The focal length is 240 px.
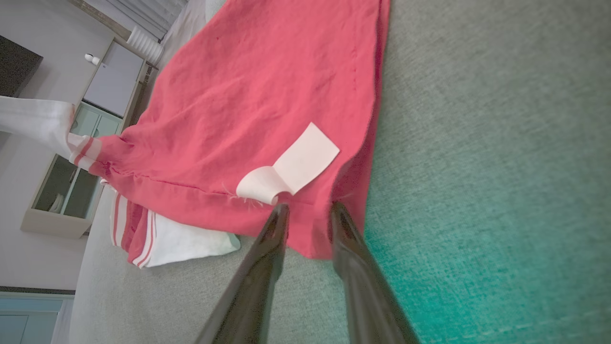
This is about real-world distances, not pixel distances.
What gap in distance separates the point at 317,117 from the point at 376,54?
42 mm

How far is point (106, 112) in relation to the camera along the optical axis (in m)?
1.991

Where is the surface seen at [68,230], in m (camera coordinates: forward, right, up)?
(1.691, -1.783, -0.296)

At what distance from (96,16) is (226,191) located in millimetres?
3782

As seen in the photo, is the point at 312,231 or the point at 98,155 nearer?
the point at 312,231

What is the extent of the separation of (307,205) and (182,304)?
146mm

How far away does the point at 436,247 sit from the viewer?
0.298ft

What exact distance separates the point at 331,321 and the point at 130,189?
0.654 feet

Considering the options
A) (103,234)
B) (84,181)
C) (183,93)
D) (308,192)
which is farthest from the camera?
(84,181)

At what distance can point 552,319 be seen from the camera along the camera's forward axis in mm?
69

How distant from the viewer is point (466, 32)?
3.69 inches

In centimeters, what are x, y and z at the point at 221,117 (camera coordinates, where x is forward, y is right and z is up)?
(16.6, -6.0, 5.2)

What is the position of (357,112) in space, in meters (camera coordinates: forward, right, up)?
(0.115, 0.025, 0.038)

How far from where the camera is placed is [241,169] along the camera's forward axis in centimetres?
14.6

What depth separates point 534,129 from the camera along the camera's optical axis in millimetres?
77

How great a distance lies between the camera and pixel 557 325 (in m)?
0.068

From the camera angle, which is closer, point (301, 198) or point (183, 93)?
point (301, 198)

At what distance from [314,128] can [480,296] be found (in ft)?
0.336

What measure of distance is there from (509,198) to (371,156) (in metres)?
0.053

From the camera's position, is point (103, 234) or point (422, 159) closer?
point (422, 159)

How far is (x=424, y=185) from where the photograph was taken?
0.313ft

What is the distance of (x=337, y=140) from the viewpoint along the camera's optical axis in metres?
0.120

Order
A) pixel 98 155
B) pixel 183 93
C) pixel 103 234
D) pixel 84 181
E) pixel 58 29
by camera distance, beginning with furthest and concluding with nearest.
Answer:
pixel 58 29
pixel 84 181
pixel 103 234
pixel 98 155
pixel 183 93
